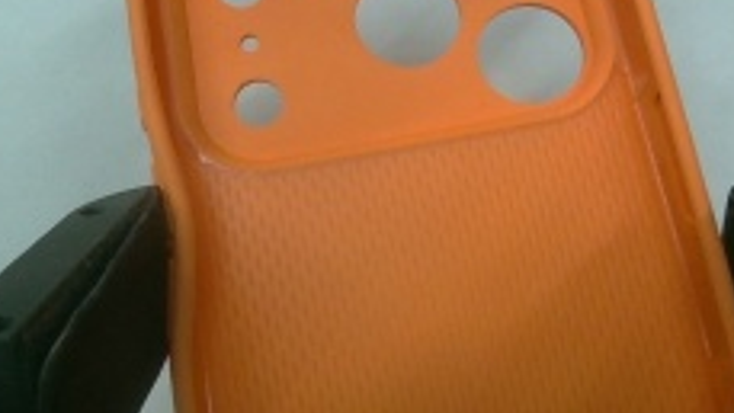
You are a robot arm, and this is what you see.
| measured depth of the orange phone case @ (447, 228) | 9 cm. |
| measured depth of the point at (213, 94) | 10 cm. |
| measured depth of the point at (434, 20) | 16 cm. |
| measured depth of the point at (219, 75) | 10 cm. |
| measured depth of the point at (232, 286) | 9 cm. |
| measured depth of the point at (540, 270) | 9 cm. |
| range to the point at (219, 139) | 10 cm. |
